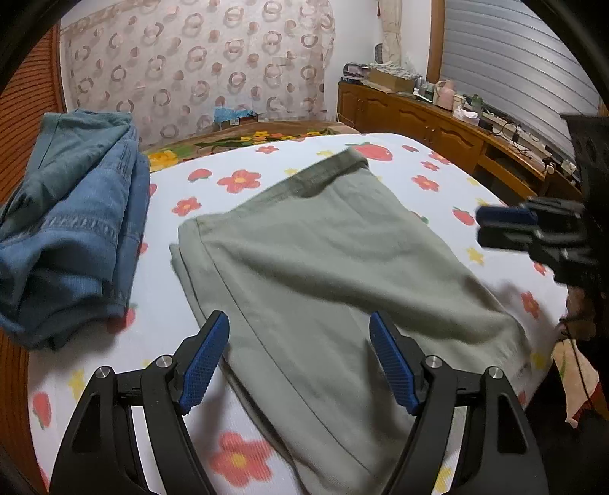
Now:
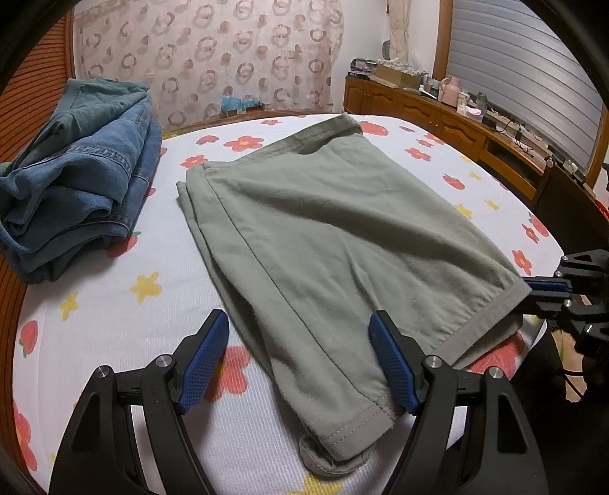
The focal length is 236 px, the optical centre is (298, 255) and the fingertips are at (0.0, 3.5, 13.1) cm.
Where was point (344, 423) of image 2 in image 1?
out of view
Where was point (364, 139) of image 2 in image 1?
[371, 176]
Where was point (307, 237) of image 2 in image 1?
[320, 324]
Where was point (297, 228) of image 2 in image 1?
[308, 312]
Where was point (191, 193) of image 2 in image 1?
[186, 262]
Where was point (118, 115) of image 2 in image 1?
[98, 161]
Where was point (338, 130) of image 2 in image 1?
[342, 167]
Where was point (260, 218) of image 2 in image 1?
[267, 300]
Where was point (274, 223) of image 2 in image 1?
[282, 307]
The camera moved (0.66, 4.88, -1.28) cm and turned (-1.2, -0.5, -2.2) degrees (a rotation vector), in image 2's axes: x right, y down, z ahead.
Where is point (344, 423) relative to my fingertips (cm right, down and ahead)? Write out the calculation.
In image 1: out of view, so can't triangulate
Depth ~ 7.3 cm
Right of the camera ~ 1.8 cm
Down from the camera ~ 6.5 cm
From the fingertips = (right, down, depth) - fingertips = (1.8, 6.5, 7.3) - (0.0, 3.5, 13.1) = (1.8, 3.0, -5.8) cm
Would closing now pinch that exact spot? no
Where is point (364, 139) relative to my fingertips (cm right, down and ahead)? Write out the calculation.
In image 1: (371, 176)
Lens distortion: too large to triangulate
Depth ~ 24.0 cm
Right of the camera ~ 7.5 cm
Down from the camera ~ -13.3 cm
From the fingertips = (right, down, depth) - fingertips = (7.5, -13.3, 24.0) - (0.0, 3.5, 13.1) = (7.5, -16.8, 10.9) cm
Would closing now pinch that exact spot? no
